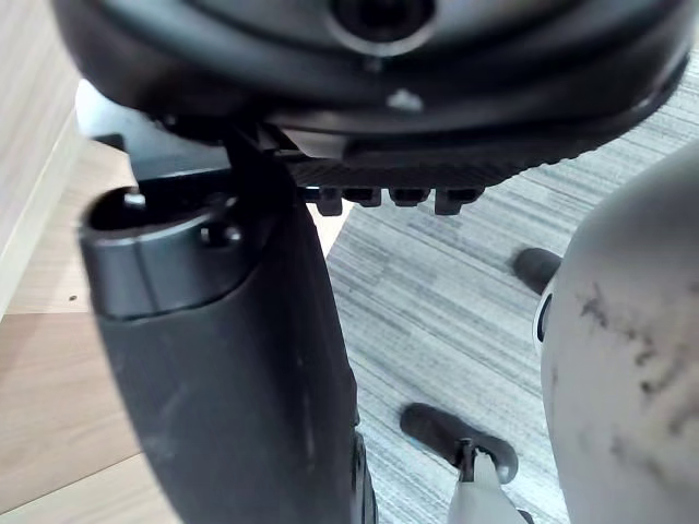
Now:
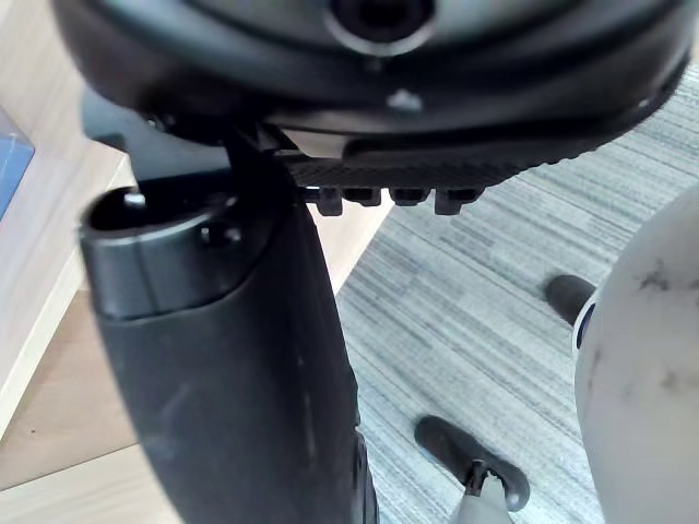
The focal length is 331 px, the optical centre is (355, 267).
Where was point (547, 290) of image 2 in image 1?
[516, 265]
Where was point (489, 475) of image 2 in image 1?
[478, 453]
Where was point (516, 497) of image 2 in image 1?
[506, 469]
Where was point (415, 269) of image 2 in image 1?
[386, 257]
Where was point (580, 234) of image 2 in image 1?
[540, 208]
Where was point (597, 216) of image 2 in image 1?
[555, 190]
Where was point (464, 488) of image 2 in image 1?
[457, 471]
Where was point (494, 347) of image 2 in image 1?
[470, 326]
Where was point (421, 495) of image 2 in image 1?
[412, 484]
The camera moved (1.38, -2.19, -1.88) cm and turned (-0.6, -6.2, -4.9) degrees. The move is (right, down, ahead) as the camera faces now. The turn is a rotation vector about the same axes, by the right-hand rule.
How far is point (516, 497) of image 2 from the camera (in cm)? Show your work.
Match in image 1: (506, 469)
Lens distortion: small
With the camera's turn undone = (506, 469) rotated by (0.6, 6.2, 4.9) degrees = (531, 489)
Parallax in x = 531 - 516 = 15 px
Pixels from centre = 531 - 355 = 176 px
Depth = (focal length · move right - pixels from centre · move ahead) / parallax = (331 · 1.38 - 176 · (-1.88)) / 15 = (456.78 - (-330.88)) / 15 = 787.66 / 15 = 52.5 cm
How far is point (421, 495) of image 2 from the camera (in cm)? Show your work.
Match in image 1: (412, 484)
Lens distortion: small
With the camera's turn undone = (412, 484) rotated by (0.6, 6.2, 4.9) degrees = (430, 489)
Parallax in x = 430 - 421 = 9 px, too small to triangulate
Depth by eye ≈ 59.4 cm
